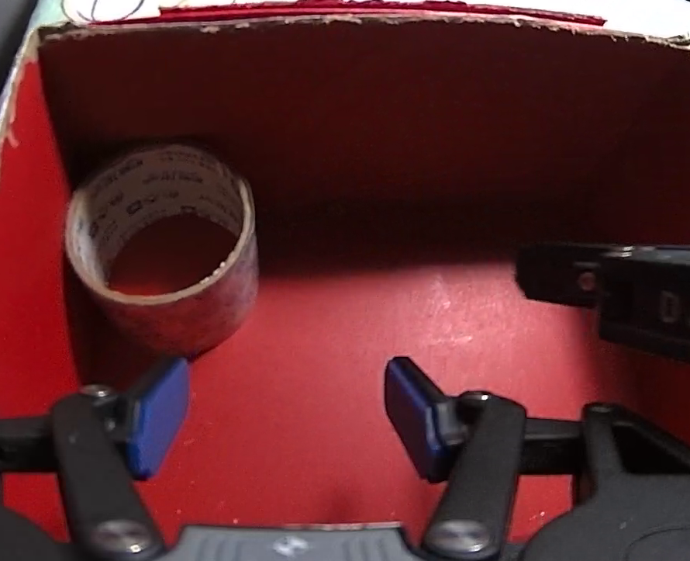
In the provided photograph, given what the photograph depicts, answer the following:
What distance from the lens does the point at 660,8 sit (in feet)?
1.49

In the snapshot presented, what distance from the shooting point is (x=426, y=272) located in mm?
300

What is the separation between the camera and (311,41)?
0.21 meters

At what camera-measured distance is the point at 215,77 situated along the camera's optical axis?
0.710 feet

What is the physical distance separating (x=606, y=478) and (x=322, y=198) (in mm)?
243

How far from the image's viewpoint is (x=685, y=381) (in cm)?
24.8

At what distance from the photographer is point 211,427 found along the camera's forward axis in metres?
0.25

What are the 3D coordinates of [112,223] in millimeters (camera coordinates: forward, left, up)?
(266, 114, 27)

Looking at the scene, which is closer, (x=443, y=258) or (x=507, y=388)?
(x=507, y=388)

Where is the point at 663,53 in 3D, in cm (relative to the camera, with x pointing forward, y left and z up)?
(22.6, -15.2, 10.1)

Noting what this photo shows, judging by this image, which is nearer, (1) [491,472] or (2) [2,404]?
(1) [491,472]

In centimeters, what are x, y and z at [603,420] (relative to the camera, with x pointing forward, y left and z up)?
(9.3, -4.6, -2.5)

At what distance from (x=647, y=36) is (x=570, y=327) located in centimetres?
15.4

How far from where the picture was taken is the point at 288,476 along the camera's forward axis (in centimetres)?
24.7

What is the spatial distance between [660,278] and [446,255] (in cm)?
19.8

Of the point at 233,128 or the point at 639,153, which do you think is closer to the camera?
the point at 233,128

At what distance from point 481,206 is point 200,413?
0.620ft

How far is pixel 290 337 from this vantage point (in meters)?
0.28

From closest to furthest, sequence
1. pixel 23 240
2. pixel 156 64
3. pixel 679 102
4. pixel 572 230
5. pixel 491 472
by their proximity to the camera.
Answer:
pixel 491 472 < pixel 23 240 < pixel 156 64 < pixel 679 102 < pixel 572 230

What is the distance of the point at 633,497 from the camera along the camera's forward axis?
0.223ft

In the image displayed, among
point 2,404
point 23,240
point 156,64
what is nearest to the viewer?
point 2,404

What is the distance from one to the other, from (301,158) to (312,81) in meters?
0.05

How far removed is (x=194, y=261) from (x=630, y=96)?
236mm
